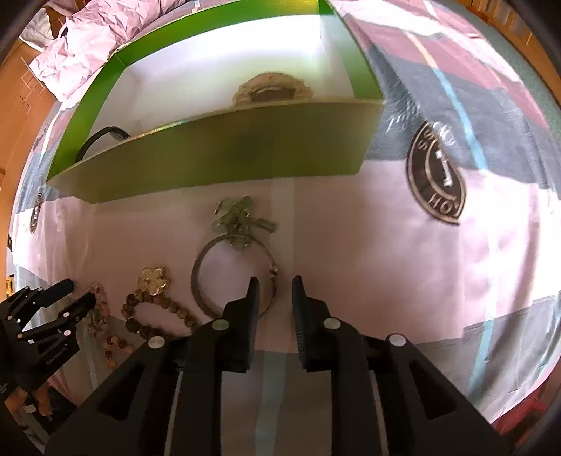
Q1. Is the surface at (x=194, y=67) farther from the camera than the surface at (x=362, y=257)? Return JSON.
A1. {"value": true}

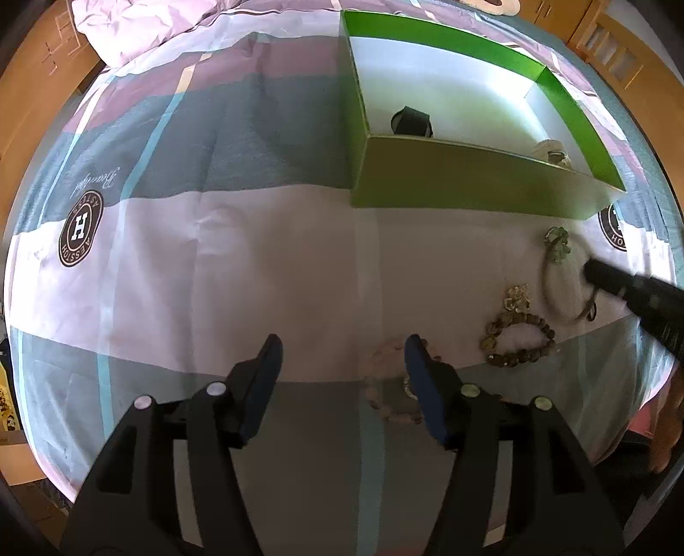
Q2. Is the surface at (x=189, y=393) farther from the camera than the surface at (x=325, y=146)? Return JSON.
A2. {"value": false}

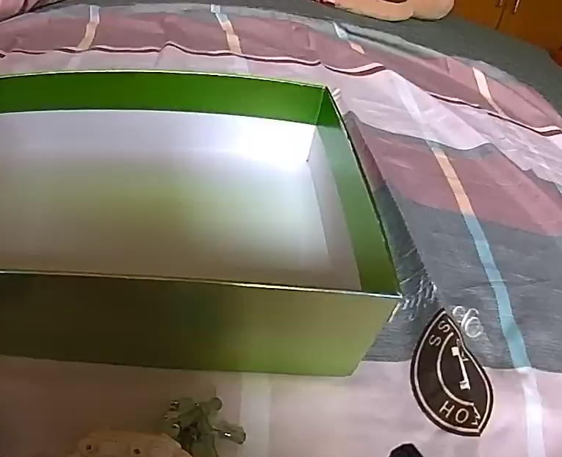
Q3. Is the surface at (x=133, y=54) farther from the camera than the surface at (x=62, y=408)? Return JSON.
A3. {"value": true}

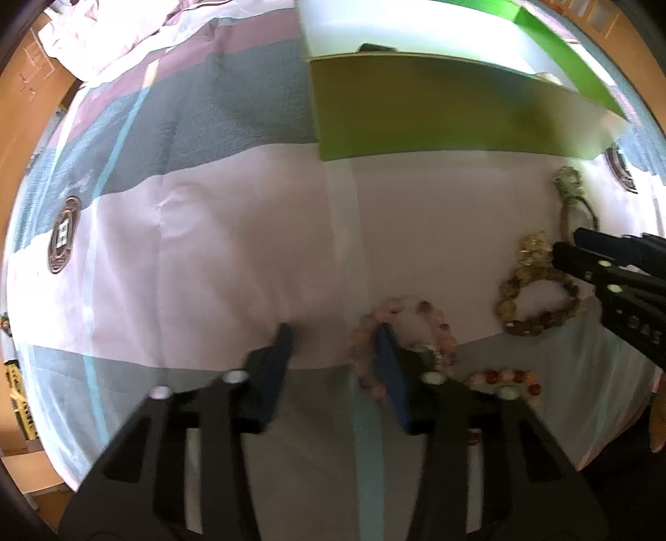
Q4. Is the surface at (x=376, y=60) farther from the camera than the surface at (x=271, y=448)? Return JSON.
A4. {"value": false}

